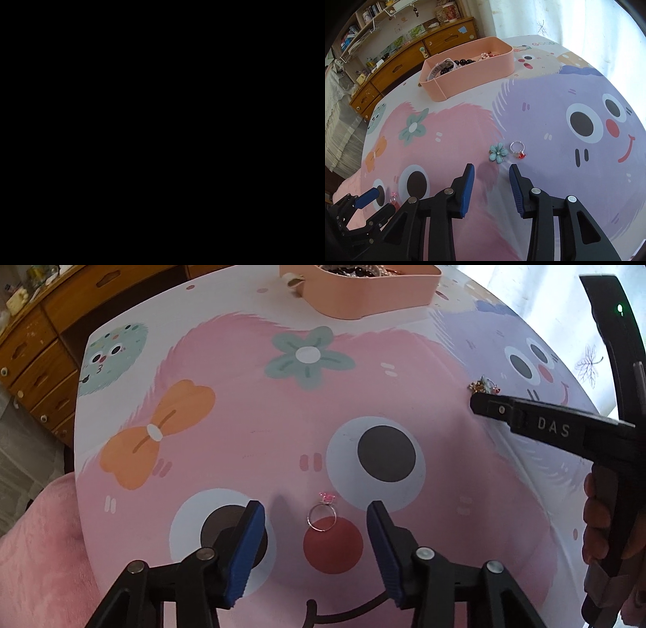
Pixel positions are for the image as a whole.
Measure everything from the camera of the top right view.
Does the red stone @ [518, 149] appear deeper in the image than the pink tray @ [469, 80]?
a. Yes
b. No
b
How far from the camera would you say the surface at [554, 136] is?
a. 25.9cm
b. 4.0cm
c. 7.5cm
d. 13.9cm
d
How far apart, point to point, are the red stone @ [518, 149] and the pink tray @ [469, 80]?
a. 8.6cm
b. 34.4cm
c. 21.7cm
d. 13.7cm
d
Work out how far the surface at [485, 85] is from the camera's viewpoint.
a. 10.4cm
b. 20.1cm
b
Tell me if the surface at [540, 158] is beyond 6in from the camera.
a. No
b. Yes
a
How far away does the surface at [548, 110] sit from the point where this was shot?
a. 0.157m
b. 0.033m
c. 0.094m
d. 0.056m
a
